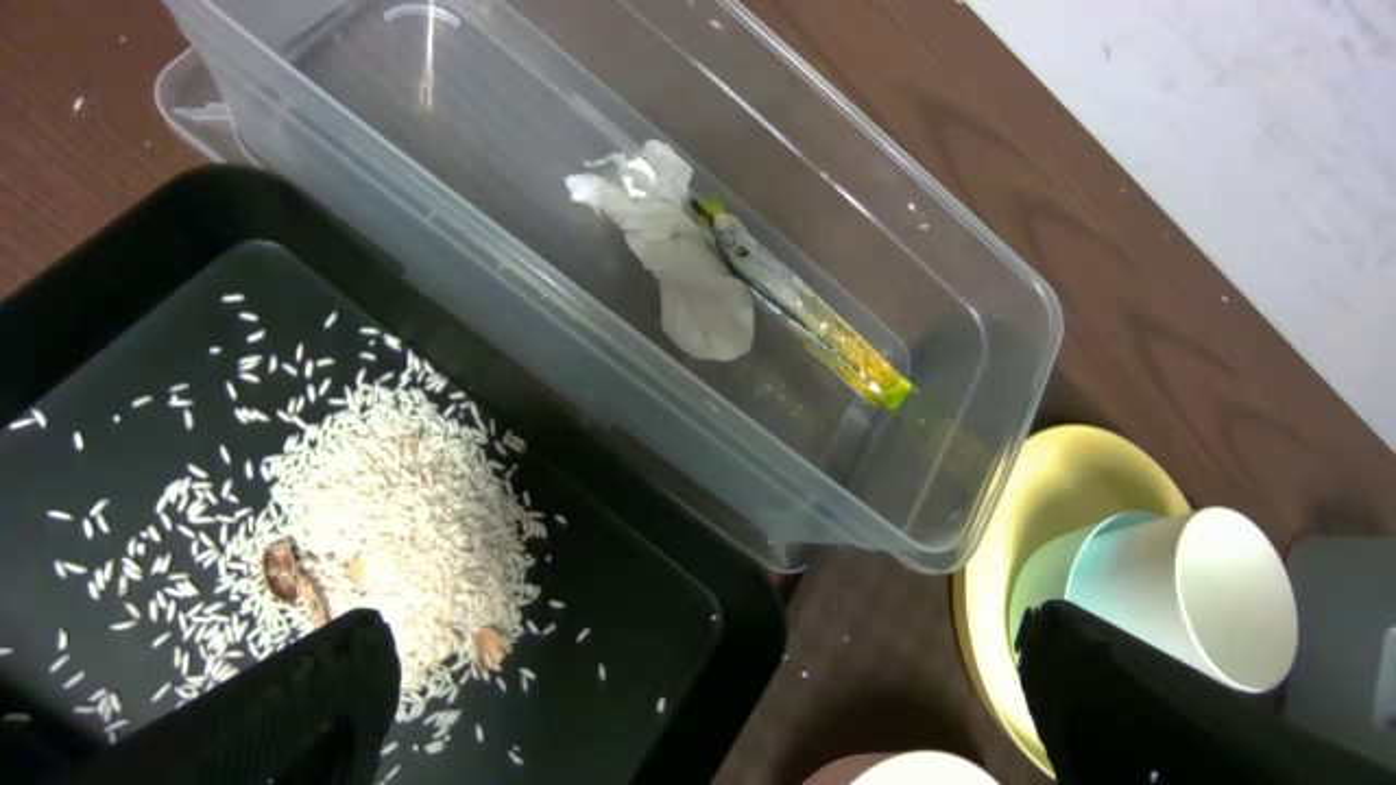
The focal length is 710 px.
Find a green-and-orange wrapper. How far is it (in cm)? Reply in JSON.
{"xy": [808, 328], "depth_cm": 31.4}
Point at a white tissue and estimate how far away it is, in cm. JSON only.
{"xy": [666, 251], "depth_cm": 29.7}
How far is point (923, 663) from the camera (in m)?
0.338
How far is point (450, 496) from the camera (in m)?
0.273
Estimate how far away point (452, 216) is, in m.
0.199
